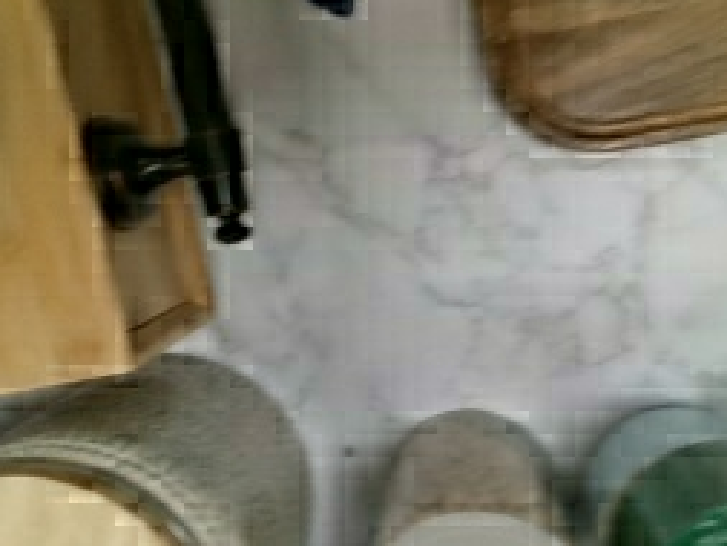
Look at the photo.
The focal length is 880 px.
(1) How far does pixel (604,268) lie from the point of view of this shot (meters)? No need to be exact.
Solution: 0.46 meters
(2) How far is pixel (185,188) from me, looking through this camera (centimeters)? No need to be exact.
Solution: 47 centimeters
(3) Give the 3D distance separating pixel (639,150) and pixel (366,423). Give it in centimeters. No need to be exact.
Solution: 20 centimeters
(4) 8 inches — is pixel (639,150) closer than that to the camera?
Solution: No
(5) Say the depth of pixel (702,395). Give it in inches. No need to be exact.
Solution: 18 inches
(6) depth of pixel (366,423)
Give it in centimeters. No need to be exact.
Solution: 49 centimeters
